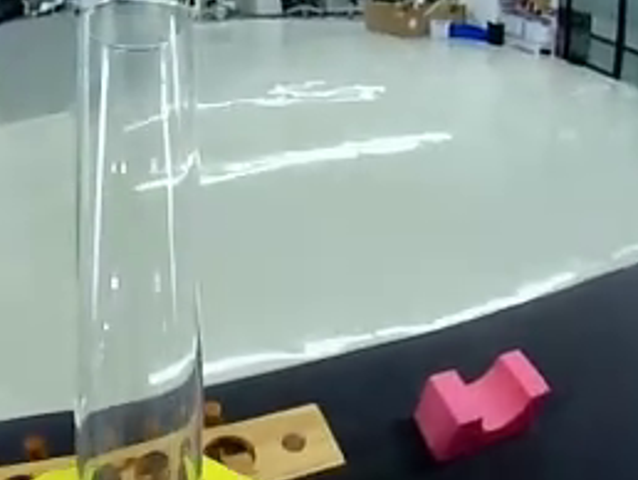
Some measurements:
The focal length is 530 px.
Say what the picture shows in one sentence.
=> The picture shows a clear upright tube, a wooden piece with holes and a notched pink block on a black surface, with a glossy pale floor beyond.
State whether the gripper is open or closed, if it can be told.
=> Can't tell from this view
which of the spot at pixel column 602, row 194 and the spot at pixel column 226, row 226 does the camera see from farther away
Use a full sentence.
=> Of the spot at pixel column 602, row 194 and the spot at pixel column 226, row 226, the camera is farther from the spot at pixel column 602, row 194.
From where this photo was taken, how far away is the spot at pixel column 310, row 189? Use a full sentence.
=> The depth at the spot at pixel column 310, row 189 is 2.47 m.
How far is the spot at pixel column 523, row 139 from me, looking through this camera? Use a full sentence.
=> The range from the camera to the spot at pixel column 523, row 139 is 3.33 m.
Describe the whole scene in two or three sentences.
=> A clear glass tube stands upright on the left, in front of a wooden strip with round holes and some bright yellow pieces at the bottom edge. A pink block with a curved notch sits on a black surface to the right. Behind them is a pale, shiny floor with light reflections, and boxes and other items are in the background.
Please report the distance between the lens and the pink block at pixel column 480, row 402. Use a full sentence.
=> Seen from the camera, the pink block at pixel column 480, row 402 lies at a depth of 0.31 m.
